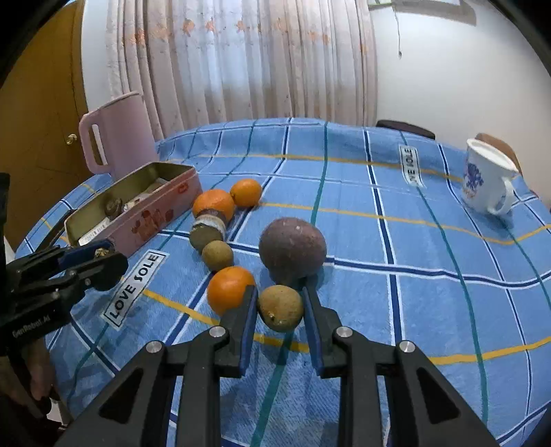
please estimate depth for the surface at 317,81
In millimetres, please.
Approximately 1315 millimetres.

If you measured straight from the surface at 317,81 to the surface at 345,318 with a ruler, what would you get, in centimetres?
Approximately 176.3 centimetres.

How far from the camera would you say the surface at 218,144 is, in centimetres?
Approximately 42.1 centimetres.

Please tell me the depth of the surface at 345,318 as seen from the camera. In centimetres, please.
Approximately 13.4 centimetres.

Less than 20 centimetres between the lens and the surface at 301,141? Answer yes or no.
No.

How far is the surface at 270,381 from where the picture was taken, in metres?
Approximately 0.105 metres.

